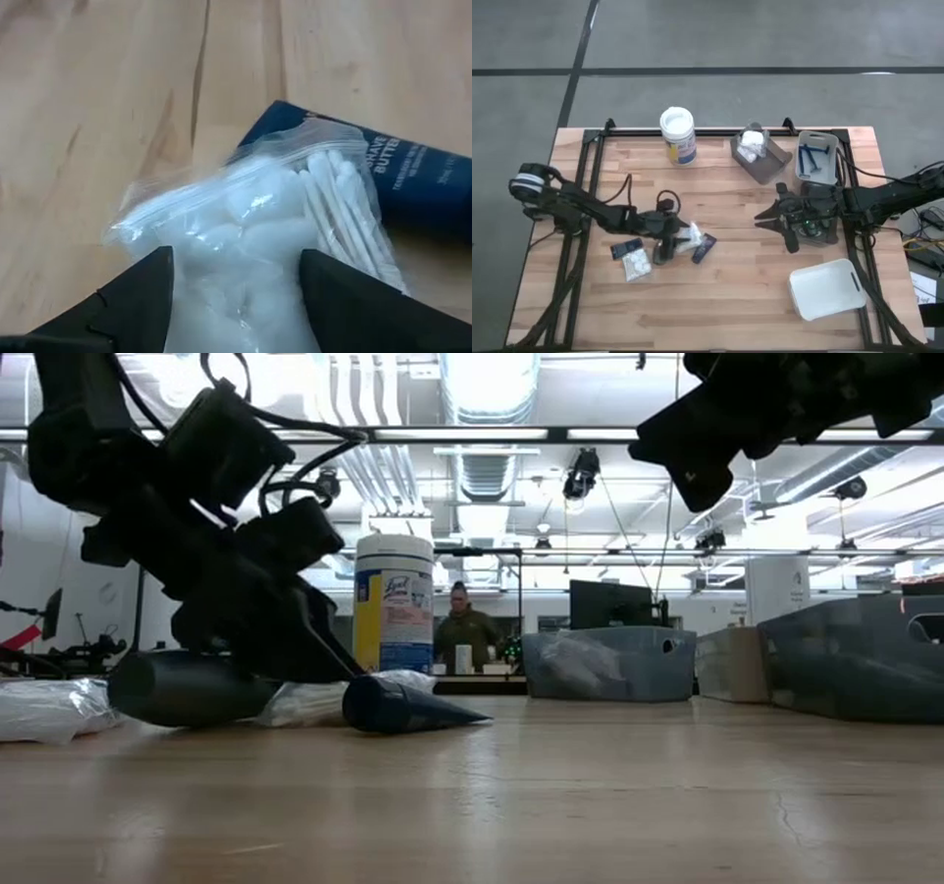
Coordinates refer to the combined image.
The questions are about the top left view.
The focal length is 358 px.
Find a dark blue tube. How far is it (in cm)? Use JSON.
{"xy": [422, 188], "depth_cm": 11.6}
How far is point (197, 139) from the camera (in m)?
0.160
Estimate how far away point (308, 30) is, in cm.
20.3
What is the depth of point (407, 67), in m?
0.183
